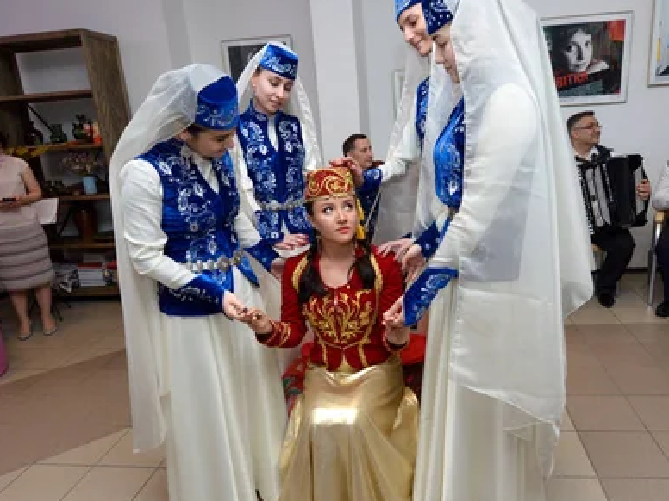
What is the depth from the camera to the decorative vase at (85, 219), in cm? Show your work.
Edges: (84, 202), (86, 241)
True size across the line of sight ≈ 33.7 cm
Size in the image = sqrt((86 - 84)^2 + (241 - 202)^2) = 39 px
Focal length ≈ 540 px
Distance = focal length * true size / size in the image = 540 * 33.7 / 39 = 466.6 cm
